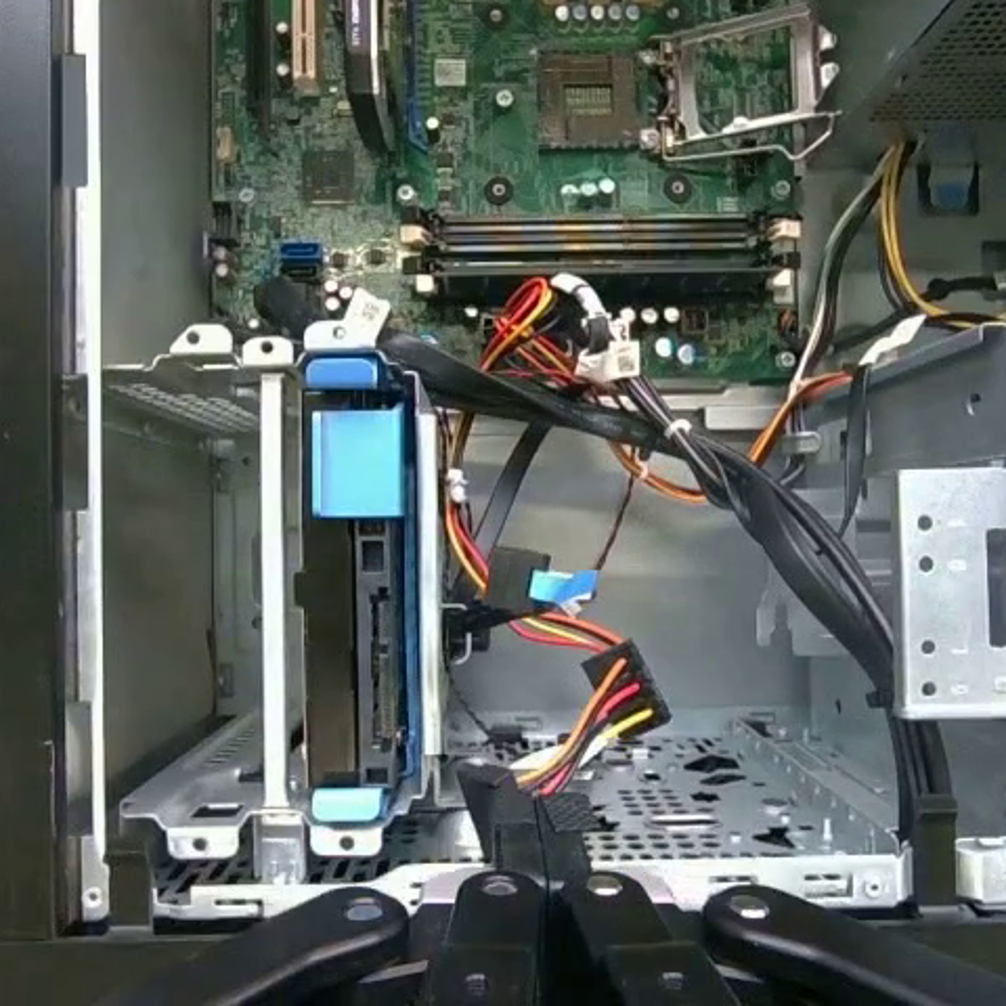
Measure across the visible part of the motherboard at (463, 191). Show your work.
Real size ≈ 24.3 cm
Edges: (214, 191), (795, 191)
Size in the image = 795 - 214 = 581 px
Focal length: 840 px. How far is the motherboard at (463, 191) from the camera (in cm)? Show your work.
Depth = focal length × real size / size in the image = 840 × 24.3 / 581 = 35.1 cm
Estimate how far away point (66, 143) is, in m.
0.193
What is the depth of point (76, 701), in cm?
19.2
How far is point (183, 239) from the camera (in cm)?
30.7
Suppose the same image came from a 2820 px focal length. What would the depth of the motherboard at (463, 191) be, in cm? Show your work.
Depth = focal length × real size / size in the image = 2820 × 24.3 / 581 = 117.9 cm
